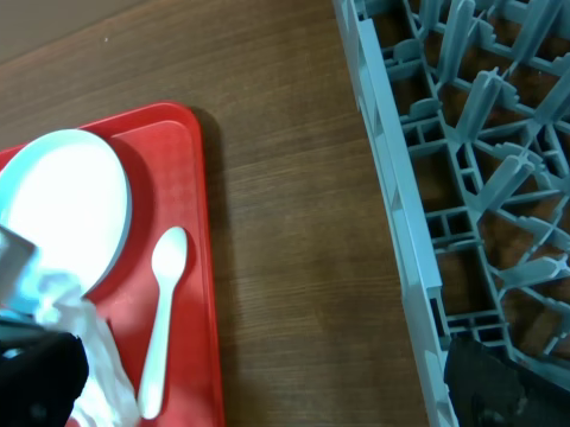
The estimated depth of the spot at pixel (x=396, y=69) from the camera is 31 cm.
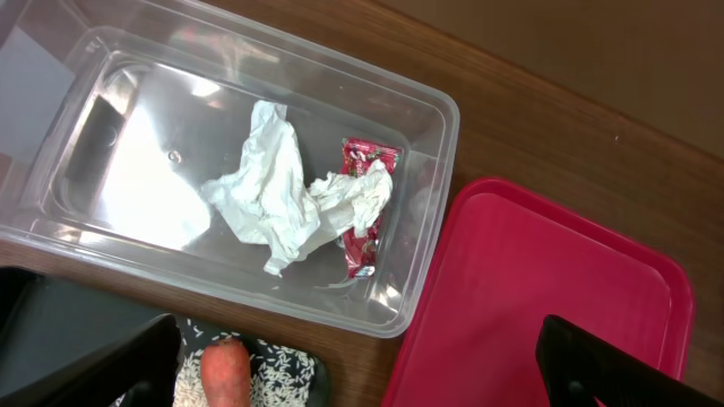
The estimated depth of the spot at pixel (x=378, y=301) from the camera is 33 cm.
